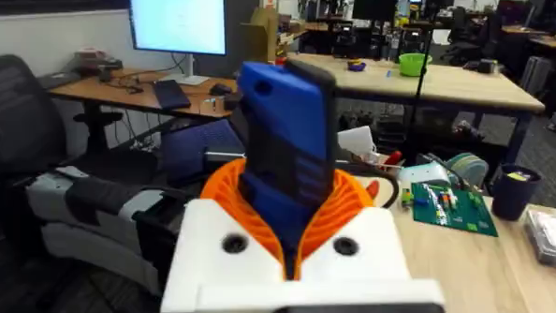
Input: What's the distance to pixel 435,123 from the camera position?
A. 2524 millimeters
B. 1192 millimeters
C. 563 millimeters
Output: A
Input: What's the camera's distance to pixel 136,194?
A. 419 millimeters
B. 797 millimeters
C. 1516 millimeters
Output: A
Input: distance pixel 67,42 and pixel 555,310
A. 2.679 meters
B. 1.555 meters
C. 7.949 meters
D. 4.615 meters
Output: A
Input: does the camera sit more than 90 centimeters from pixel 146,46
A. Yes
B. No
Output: A
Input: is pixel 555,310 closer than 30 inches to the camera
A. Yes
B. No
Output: A
